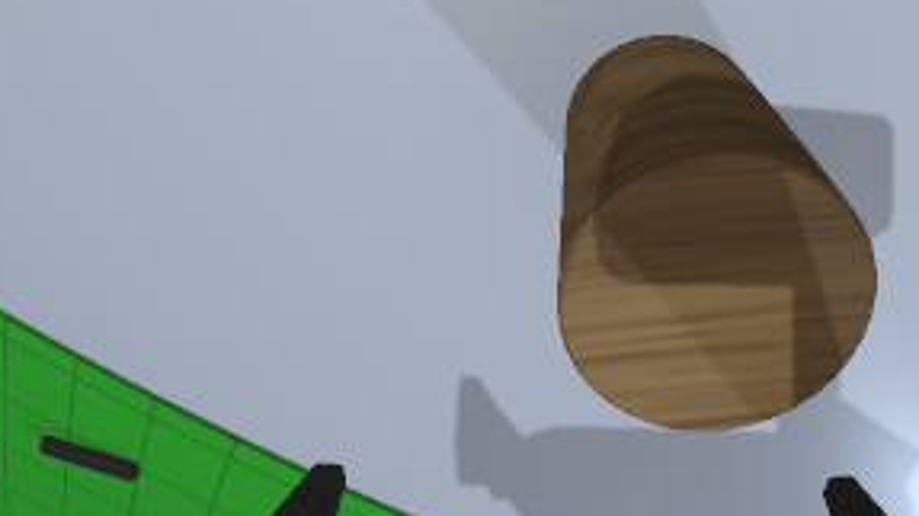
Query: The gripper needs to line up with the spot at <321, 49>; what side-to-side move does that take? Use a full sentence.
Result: The lateral offset of the spot at <321, 49> from the gripper fingertips is 0.059 metres left.
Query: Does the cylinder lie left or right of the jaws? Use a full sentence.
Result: With the gripper as reference, the cylinder sits to the right.
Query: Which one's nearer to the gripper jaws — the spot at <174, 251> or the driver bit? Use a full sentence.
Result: Comparing the spot at <174, 251> with the driver bit, the fingertips are nearer to the spot at <174, 251>.
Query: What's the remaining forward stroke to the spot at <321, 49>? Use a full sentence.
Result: Counting only the direction the gripper points, the spot at <321, 49> is ahead of the jaw tips by 0.071 metres.
